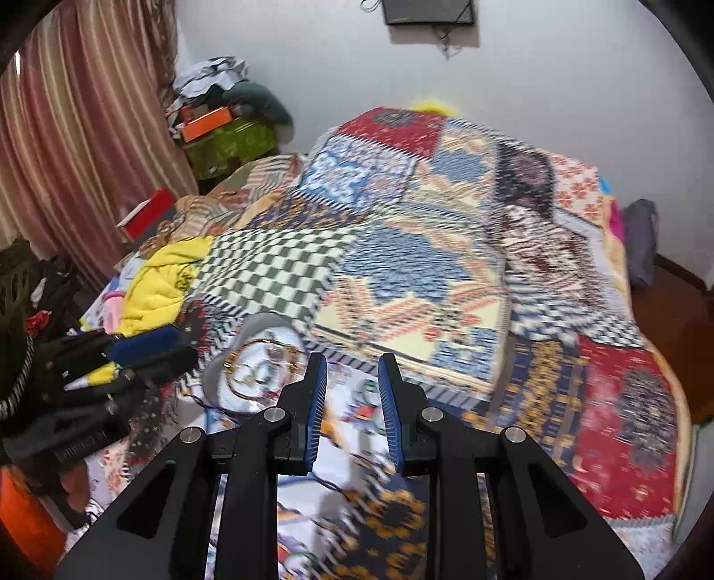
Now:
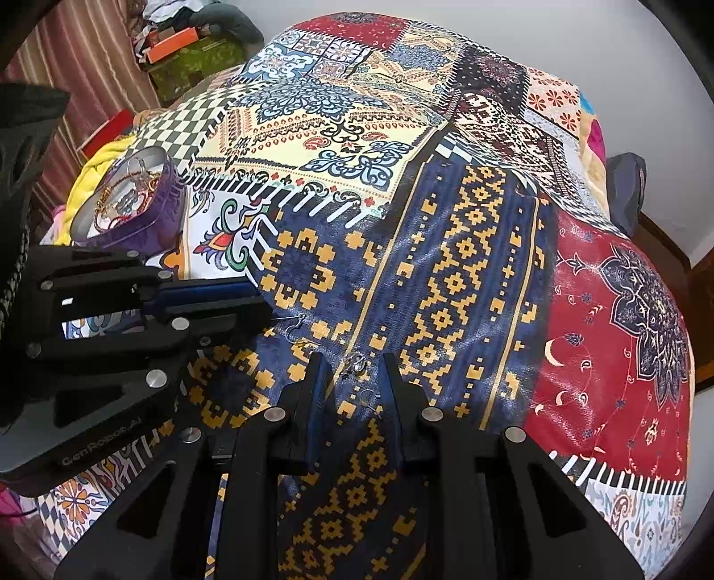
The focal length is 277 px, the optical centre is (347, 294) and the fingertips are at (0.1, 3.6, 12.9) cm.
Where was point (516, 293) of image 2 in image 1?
[562, 432]
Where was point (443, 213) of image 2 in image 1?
[521, 391]
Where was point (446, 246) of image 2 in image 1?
[523, 413]
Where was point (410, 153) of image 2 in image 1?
[499, 342]
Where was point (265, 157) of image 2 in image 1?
[395, 348]
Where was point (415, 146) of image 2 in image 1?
[501, 332]
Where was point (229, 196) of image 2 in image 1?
[366, 377]
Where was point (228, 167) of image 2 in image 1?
[360, 348]
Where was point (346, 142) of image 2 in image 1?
[452, 330]
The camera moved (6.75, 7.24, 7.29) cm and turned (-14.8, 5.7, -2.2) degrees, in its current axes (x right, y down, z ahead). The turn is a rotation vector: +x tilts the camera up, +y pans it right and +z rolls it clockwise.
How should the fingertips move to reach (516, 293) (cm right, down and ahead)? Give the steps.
Same point in image 1: (562, 432)
Lens distortion: too large to triangulate
Estimated depth ≈ 11.7 cm
Right of the camera ≈ 8.2 cm
Down from the camera ≈ -0.1 cm
From the fingertips = (right, down, depth) − fingertips = (8.2, -0.1, 11.7) − (0.1, 3.6, 12.9) = (8.1, -3.7, -1.2) cm
Would the fingertips close on that exact spot? no
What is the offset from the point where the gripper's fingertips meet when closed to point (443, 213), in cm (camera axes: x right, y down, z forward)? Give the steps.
Same point in image 1: (521, 391)
Lens distortion: too large to triangulate
Estimated depth ≈ 12.9 cm
Right of the camera ≈ 4.8 cm
Down from the camera ≈ -4.1 cm
From the fingertips = (right, down, depth) − fingertips = (4.8, -4.1, 12.9) − (0.1, 3.6, 12.9) = (4.7, -7.7, 0.0) cm
Would the fingertips close on that exact spot? no
